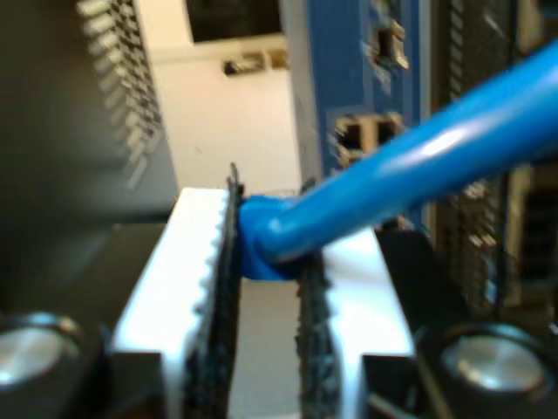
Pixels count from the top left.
Give me the depth of the spot at pixel [86, 48].
A: 25 cm
B: 39 cm
B: 39 cm
